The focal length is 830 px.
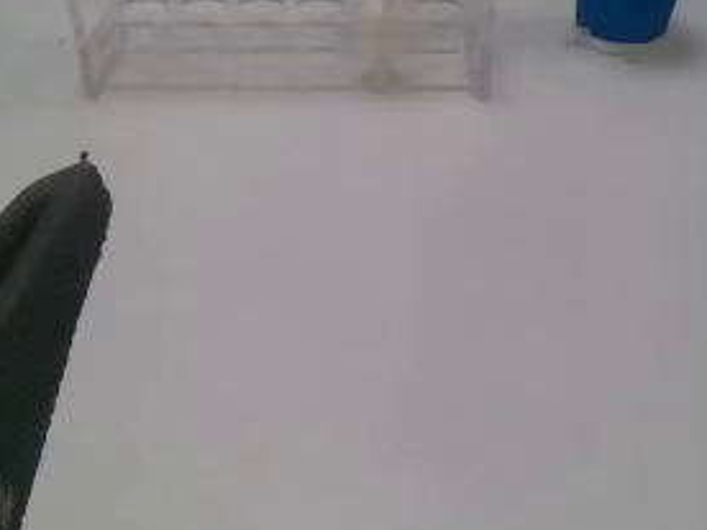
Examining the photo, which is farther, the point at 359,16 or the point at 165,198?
the point at 359,16

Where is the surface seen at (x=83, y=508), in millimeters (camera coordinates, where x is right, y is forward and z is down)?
(-92, 286, 83)

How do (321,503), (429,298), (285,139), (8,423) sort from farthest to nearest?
(285,139) > (429,298) > (321,503) > (8,423)

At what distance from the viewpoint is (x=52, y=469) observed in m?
0.297

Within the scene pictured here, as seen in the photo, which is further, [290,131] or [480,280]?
[290,131]

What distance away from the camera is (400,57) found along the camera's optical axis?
0.485m

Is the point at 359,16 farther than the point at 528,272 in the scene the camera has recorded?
Yes

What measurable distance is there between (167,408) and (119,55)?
270 mm

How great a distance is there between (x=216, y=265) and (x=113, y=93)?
0.175 m

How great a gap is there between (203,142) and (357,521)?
0.795 feet

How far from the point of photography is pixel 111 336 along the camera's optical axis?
0.344 metres

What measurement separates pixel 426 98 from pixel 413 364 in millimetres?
205

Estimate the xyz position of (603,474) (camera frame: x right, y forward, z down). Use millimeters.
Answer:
(87, 293, 73)

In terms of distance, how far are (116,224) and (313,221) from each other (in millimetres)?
95

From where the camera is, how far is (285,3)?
49.9cm

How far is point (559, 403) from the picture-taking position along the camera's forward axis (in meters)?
0.317

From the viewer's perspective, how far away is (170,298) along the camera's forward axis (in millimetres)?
361

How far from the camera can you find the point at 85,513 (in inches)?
11.18

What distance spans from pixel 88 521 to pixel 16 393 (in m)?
0.204

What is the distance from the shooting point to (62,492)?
290 millimetres

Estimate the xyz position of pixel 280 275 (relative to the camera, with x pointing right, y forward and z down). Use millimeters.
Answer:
(-32, 371, 4)

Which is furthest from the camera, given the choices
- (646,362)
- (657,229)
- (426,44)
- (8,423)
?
(426,44)

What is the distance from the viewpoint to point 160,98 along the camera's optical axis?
48.7 centimetres
